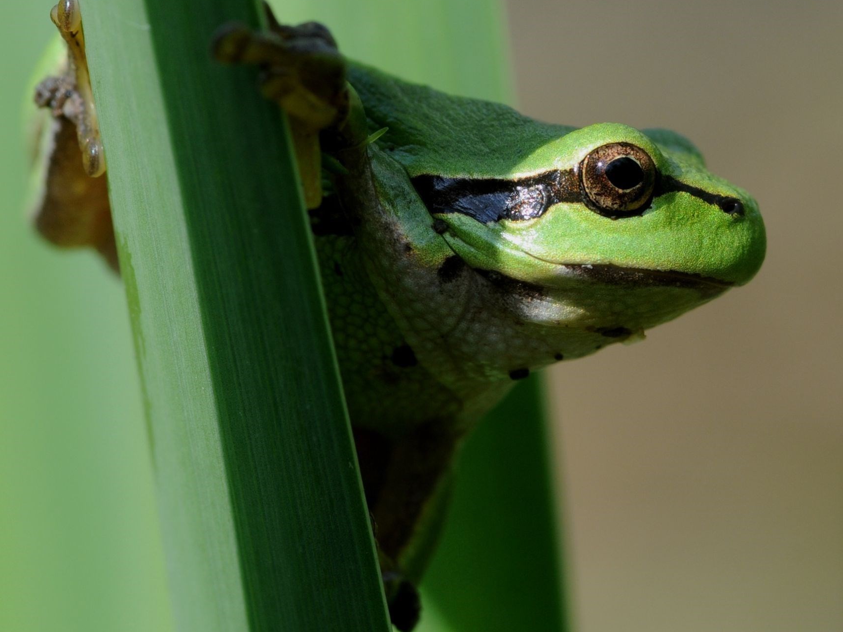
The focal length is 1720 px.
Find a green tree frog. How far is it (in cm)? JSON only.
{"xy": [437, 247], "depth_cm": 7.4}
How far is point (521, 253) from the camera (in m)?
0.07
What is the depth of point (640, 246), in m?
0.07
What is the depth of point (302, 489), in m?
0.05
